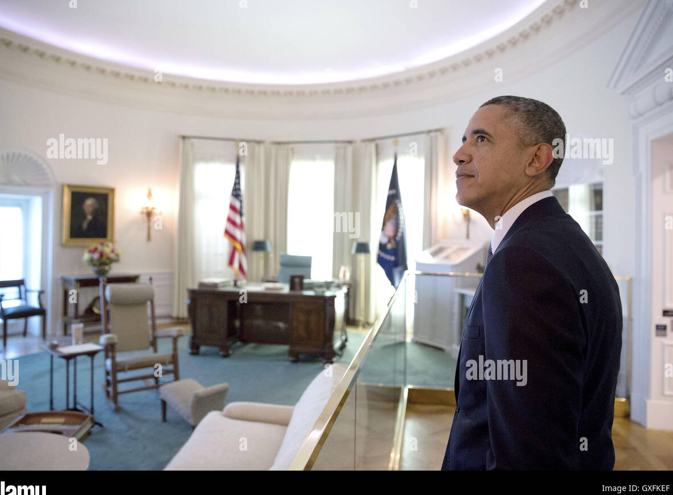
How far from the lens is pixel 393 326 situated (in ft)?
12.1

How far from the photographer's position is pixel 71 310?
25.0 ft

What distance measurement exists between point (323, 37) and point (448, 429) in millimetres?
6348

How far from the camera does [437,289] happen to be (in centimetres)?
540

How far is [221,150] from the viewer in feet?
30.5

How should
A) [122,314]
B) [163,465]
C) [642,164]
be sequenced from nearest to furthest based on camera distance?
[163,465]
[642,164]
[122,314]

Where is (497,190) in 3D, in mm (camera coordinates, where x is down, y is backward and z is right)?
(-150, -1168, 426)

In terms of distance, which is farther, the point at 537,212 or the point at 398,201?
the point at 398,201

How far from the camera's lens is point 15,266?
25.8 ft

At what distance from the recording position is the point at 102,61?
26.4 ft

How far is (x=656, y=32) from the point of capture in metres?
4.05

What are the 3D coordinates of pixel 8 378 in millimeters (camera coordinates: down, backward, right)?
(1657, -5470, -4139)

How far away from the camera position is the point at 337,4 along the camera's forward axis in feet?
21.1

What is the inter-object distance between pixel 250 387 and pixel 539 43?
20.5 ft

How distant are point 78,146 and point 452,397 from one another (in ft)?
25.7

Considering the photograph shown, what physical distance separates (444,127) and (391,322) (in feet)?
18.3

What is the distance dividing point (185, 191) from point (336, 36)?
4.23m

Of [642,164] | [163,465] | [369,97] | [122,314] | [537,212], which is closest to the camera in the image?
[537,212]

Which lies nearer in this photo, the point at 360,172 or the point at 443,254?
the point at 443,254

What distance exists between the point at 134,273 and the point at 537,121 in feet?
28.8

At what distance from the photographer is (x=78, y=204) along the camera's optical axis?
8035 millimetres

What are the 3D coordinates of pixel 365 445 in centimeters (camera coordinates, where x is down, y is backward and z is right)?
(94, -209, 14)

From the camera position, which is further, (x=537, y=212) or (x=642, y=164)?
(x=642, y=164)
